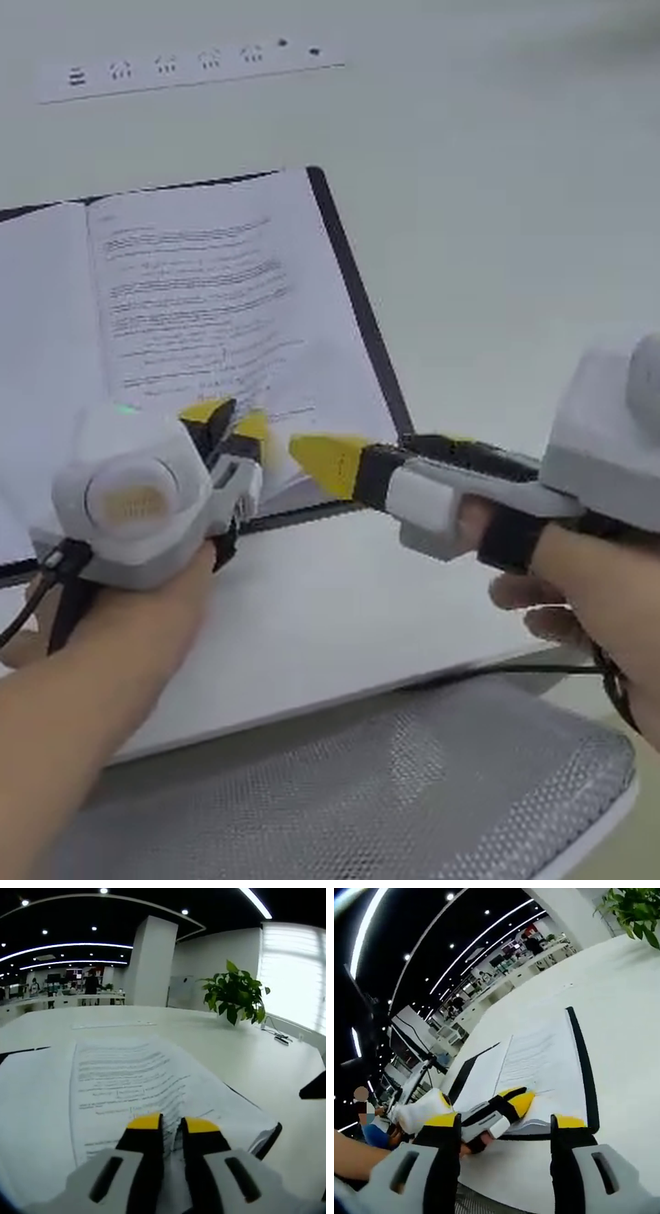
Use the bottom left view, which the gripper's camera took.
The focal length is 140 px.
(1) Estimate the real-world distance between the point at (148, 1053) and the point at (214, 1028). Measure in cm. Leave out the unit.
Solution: 43.6
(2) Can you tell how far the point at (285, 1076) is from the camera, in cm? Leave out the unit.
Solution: 23.2
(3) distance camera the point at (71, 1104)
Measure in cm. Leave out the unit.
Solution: 11.3
